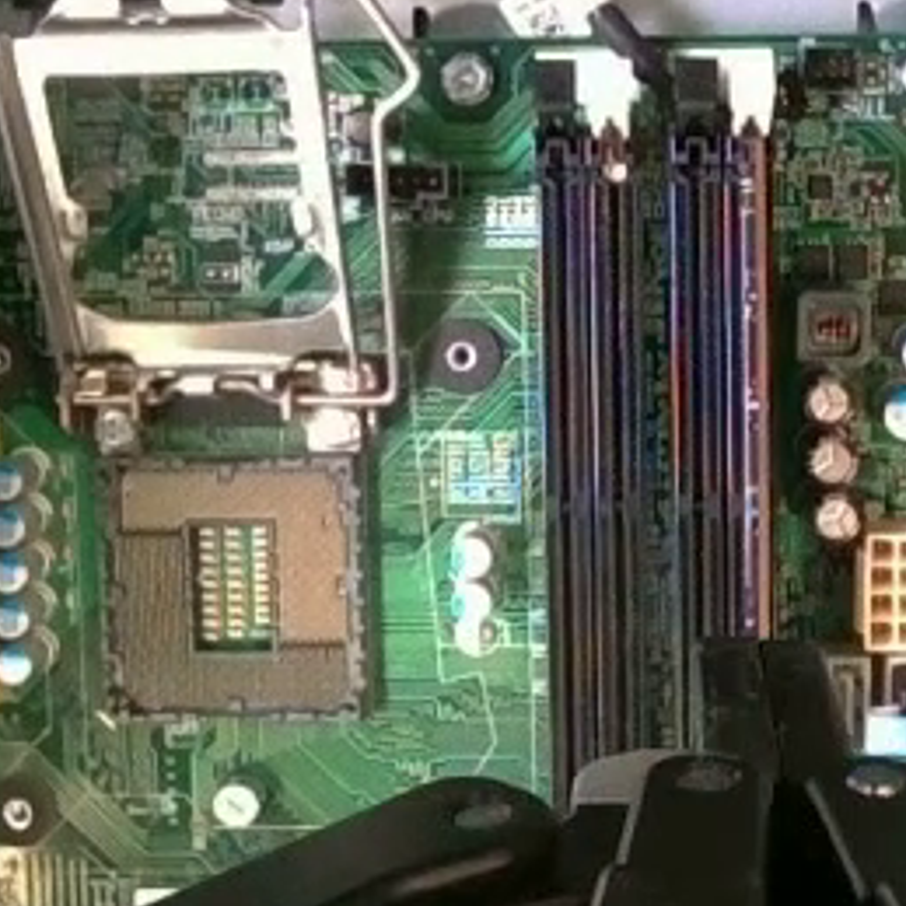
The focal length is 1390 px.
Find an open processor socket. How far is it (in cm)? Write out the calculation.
Position in the image: (232, 568)
Endpoints: (236, 463), (236, 711)
Size in the image = 711 − 463 = 248 px
Real size ≈ 4.0 cm
Depth = focal length × real size / size in the image = 1390 × 4.0 / 248 = 22.4 cm
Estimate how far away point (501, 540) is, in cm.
22.2
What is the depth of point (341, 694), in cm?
22.1
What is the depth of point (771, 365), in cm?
21.3
